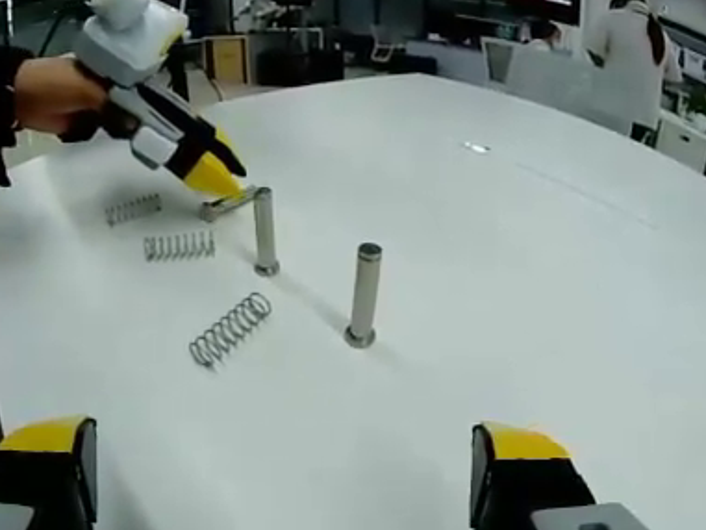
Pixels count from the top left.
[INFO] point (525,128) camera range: 67.2 cm
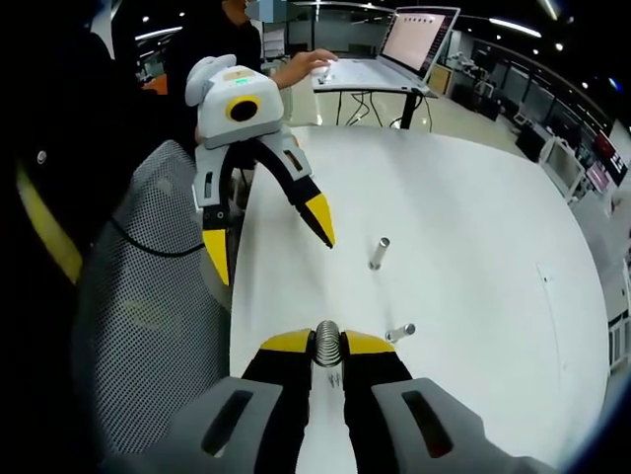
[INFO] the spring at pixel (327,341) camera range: 11.2 cm
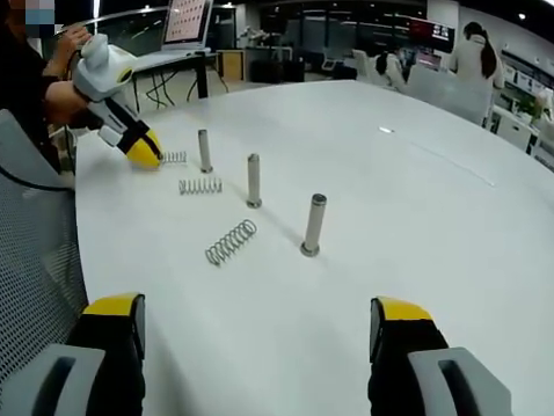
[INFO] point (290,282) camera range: 19.3 cm
